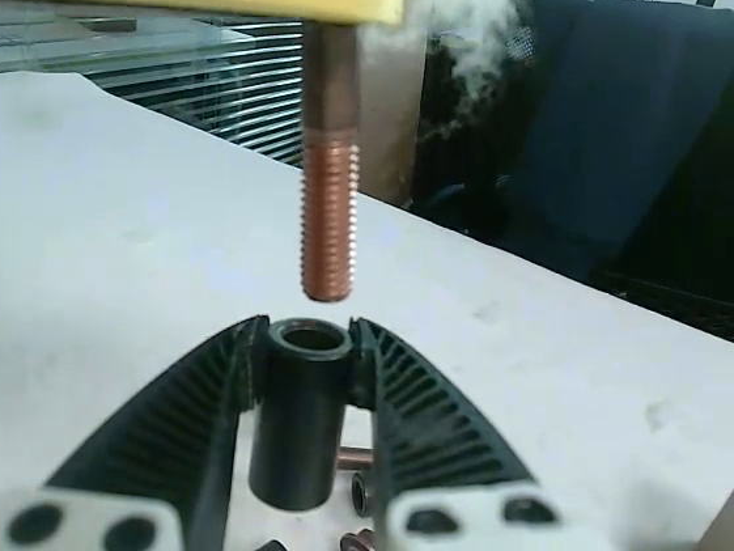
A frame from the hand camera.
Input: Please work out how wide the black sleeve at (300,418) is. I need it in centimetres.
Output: 1.8 cm
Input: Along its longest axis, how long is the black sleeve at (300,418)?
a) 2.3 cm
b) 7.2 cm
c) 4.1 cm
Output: c
